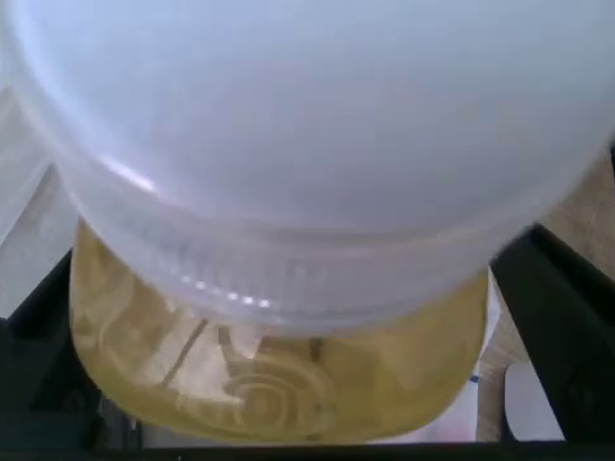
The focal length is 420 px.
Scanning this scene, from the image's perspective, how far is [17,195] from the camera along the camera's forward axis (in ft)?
0.602

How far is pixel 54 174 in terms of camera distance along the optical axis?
19.5 cm

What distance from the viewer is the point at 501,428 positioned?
0.183 metres

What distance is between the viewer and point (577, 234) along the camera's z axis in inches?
8.89

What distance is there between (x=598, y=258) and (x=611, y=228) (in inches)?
0.88

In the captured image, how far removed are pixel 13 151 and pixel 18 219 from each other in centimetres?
3.2

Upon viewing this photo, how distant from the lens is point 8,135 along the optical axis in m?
0.178

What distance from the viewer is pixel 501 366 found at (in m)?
0.195

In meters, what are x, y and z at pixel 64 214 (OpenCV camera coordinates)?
(-0.116, -0.008, 0.189)

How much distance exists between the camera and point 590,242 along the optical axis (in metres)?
0.225

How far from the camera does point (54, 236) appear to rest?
0.184 m

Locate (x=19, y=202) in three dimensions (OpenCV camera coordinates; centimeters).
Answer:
(-13.5, -1.3, 18.4)

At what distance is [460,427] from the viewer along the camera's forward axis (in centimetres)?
18.0

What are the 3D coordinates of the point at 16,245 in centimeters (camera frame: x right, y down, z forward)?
(-13.2, 0.7, 17.8)
